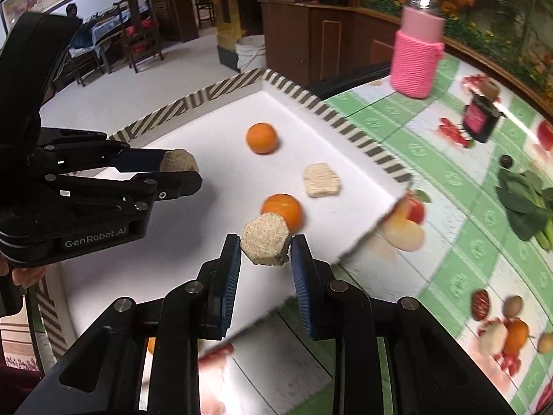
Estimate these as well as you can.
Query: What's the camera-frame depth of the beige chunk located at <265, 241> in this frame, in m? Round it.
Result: Approximately 0.11 meters
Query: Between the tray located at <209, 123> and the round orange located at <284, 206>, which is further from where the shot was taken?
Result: The tray
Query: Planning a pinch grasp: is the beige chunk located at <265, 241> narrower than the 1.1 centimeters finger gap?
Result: No
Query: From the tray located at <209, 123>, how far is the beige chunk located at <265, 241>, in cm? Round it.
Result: Approximately 20 centimeters
